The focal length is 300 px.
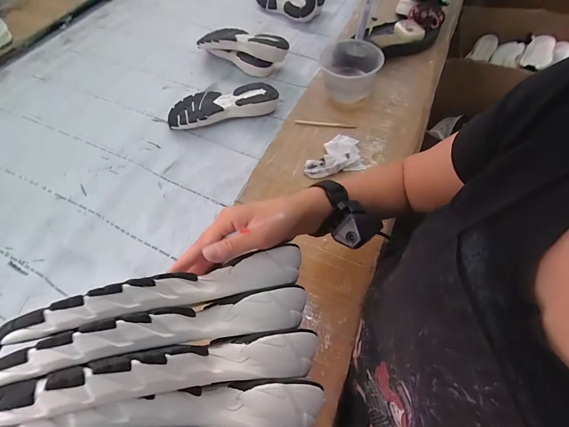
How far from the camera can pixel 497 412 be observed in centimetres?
16.5

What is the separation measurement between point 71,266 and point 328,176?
1.561 ft

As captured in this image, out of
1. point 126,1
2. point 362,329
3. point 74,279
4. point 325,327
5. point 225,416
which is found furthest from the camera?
point 126,1

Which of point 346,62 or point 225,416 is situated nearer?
point 225,416

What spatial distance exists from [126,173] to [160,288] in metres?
0.469

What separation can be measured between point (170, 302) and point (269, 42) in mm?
691

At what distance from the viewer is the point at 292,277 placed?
1.024ft

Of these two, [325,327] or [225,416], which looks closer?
[225,416]

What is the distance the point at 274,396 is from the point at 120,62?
3.012 ft

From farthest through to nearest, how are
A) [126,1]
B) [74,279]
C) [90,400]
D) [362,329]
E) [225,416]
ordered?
[126,1]
[74,279]
[362,329]
[225,416]
[90,400]

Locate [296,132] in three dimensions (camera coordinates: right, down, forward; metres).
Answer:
(0.026, -0.167, 0.613)

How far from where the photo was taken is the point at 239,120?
672mm

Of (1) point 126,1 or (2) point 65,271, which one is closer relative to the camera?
(2) point 65,271

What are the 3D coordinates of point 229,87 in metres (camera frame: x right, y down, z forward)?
(-0.143, -0.327, 0.770)

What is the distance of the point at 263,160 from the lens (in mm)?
564

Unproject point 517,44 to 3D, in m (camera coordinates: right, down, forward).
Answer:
(1.095, -0.794, 1.389)

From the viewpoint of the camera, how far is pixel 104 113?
2.271ft

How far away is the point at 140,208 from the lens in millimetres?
563

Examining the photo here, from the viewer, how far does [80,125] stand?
678 mm

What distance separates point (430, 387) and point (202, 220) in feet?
1.435

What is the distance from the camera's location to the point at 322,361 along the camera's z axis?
0.386 m

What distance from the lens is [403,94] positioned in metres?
0.674

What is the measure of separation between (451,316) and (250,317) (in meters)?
0.160
